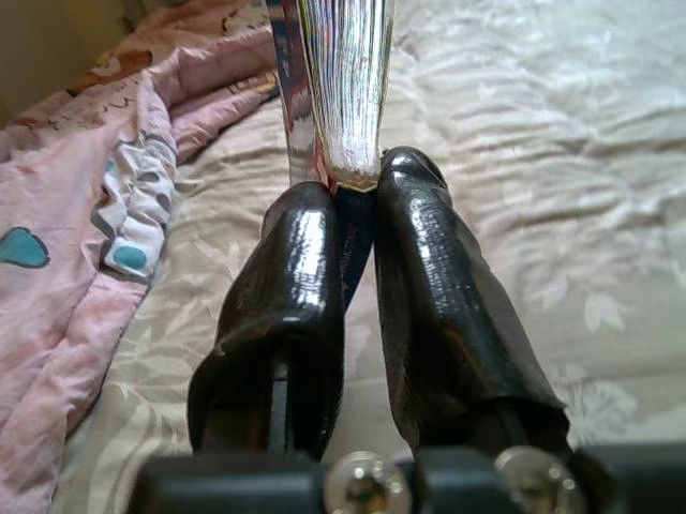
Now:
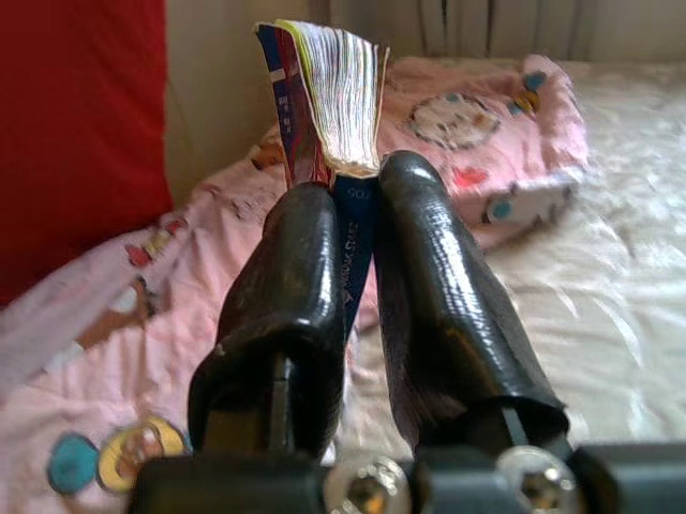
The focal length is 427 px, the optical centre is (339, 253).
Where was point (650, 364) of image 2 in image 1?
[433, 106]
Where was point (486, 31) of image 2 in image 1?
out of view
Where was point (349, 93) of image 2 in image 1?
moved
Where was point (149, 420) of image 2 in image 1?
out of view
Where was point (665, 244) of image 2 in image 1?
[442, 44]
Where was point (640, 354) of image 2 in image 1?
[426, 104]
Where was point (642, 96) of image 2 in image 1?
out of view
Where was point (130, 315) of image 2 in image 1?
out of view
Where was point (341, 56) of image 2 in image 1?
moved
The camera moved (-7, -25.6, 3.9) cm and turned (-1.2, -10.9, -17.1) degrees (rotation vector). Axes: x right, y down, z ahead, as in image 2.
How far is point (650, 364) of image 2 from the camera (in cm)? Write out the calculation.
In image 1: (433, 106)
Lens distortion: small
With the camera's turn undone = (433, 106) rotated by (1.2, 10.9, 17.1) degrees = (568, 134)
Shift in y = 134 - 364 = -230 px
Pixels from centre = 134 - 253 = -119 px
Depth = (focal length × move down - pixels from centre × move ahead) / shift = (427 × (-25.6) - (-119) × 3.9) / (-230) = (-10931.2 - (-464.1)) / (-230) = -10467.1 / (-230) = 45.5 cm
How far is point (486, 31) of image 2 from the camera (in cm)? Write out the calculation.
In image 1: out of view, so can't triangulate
Depth ≈ 113.2 cm
